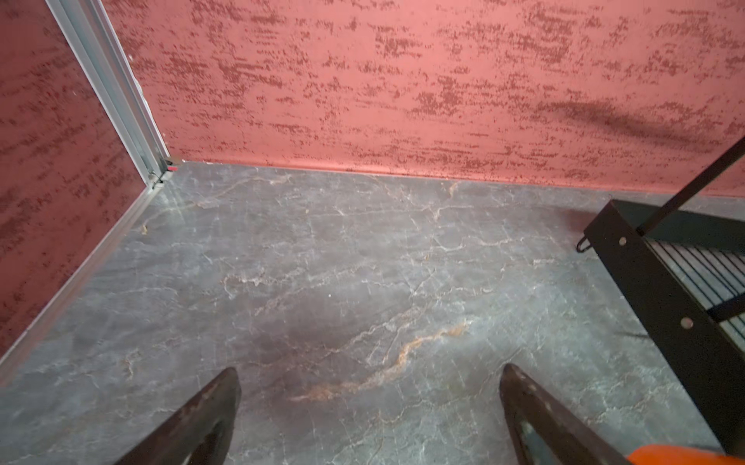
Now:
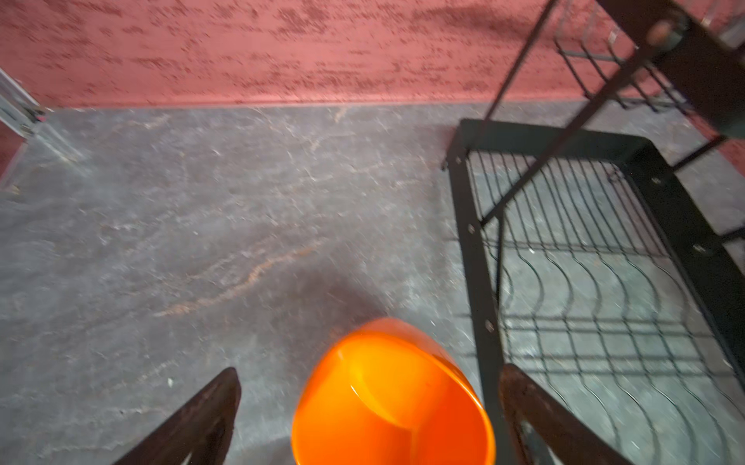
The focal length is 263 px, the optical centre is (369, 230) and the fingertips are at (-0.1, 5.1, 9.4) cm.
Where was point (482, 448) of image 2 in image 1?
out of view
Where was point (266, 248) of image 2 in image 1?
[411, 322]
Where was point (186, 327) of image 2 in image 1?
[331, 421]
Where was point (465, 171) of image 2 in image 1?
[649, 253]
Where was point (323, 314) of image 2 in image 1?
[502, 423]
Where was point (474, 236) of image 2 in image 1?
[696, 332]
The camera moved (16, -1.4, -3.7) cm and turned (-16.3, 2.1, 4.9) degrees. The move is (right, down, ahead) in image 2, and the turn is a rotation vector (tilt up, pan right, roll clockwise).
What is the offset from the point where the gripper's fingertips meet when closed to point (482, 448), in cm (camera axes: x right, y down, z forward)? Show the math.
Match in image 1: out of view, so can't triangulate
Estimated depth ≈ 16.2 cm
Right of the camera ≈ 7.0 cm
Down from the camera ≈ 12.6 cm
From the fingertips = (right, down, depth) - fingertips = (7.0, 12.6, 16.2) - (-0.1, 5.1, 9.4) = (7.1, 7.5, 6.8) cm
Between the fingers? no
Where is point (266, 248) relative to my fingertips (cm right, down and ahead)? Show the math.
Match in image 1: (411, 322)
Lens distortion: small
With the camera's turn undone = (411, 322) rotated by (16.3, -2.1, -4.9) degrees = (403, 240)
Shift in x = 403 - 266 = 137 px
Pixels from centre = 403 - 369 = 34 px
Depth = (focal length × move right - pixels from centre × move ahead) / shift = (263 × 16 - 34 × (-3.7)) / 137 = (4208 - (-125.8)) / 137 = 4333.8 / 137 = 31.6 cm
Right of the camera ≈ -12.4 cm
Down from the camera ≈ 2.0 cm
From the fingertips = (right, down, depth) - fingertips = (-12.4, 2.0, 31.6) - (-0.1, 5.1, 9.4) = (-12.3, -3.1, 22.2) cm
Between the fingers? no
